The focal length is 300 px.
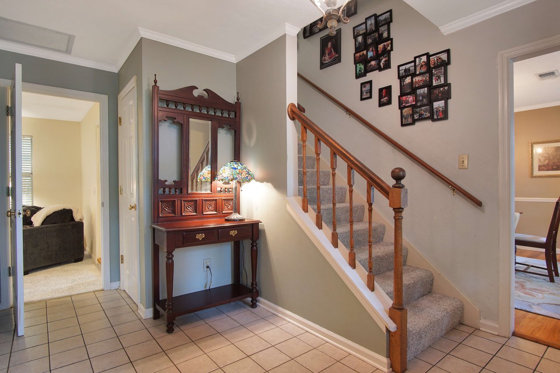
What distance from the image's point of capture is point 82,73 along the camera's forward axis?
3166 mm

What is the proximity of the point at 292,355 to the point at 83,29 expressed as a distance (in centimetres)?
306

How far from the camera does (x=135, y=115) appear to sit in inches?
109

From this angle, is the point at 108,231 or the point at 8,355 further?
the point at 108,231

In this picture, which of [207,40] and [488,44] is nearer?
[488,44]

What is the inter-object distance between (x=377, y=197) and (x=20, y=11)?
3375 millimetres

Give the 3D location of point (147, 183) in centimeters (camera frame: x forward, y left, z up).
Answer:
(263, 115, 3)

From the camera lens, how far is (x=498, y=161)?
223 centimetres

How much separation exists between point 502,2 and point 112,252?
13.7ft

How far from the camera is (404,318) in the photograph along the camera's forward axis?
71.1 inches

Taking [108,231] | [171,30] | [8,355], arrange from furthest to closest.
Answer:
1. [108,231]
2. [171,30]
3. [8,355]

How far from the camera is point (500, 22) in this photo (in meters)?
2.19

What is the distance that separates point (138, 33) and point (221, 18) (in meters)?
0.76

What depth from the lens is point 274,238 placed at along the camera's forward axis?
105 inches

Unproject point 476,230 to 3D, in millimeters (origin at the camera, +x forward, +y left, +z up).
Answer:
(2348, -1525, -339)

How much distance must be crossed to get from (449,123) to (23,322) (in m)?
3.75

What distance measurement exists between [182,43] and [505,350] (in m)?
3.50

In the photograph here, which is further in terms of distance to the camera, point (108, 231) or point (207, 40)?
point (108, 231)

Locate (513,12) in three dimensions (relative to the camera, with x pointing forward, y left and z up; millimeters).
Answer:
(2115, -1634, 1214)

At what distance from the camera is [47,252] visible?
14.0 ft

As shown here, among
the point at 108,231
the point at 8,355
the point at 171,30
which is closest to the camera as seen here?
the point at 8,355

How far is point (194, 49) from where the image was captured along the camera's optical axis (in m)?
2.88

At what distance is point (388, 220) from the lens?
9.77 feet
